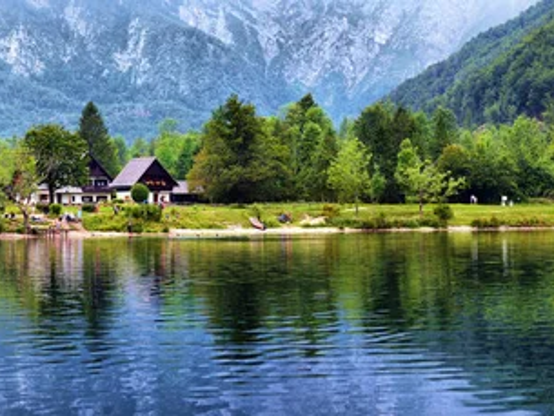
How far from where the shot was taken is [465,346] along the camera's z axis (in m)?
33.3

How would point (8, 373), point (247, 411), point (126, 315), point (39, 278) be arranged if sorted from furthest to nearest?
1. point (39, 278)
2. point (126, 315)
3. point (8, 373)
4. point (247, 411)

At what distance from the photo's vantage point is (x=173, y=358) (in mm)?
31447

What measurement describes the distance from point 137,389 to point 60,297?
24383 mm

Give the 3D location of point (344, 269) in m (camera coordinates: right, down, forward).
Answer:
(4.43, 4.07, 65.89)

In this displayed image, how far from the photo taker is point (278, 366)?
98.4ft

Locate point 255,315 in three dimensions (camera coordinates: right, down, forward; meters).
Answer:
(-0.92, 4.51, 42.17)

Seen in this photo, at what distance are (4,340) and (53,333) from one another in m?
2.19

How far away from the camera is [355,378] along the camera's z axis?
28.1 m

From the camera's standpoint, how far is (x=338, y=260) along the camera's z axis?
246 ft

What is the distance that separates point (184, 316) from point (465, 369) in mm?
15588

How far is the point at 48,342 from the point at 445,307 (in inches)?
698

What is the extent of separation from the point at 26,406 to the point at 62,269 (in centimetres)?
4467

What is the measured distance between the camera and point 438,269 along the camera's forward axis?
6501 centimetres

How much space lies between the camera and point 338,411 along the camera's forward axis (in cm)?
2439

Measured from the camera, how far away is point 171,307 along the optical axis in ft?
148

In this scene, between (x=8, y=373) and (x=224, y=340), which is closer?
(x=8, y=373)

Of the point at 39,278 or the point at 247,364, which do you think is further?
the point at 39,278

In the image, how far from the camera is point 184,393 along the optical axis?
1037 inches

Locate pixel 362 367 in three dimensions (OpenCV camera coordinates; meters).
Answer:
(2.53, 4.74, 29.66)

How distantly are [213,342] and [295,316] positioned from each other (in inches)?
286

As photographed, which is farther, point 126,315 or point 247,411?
point 126,315

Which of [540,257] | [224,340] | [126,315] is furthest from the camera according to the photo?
[540,257]
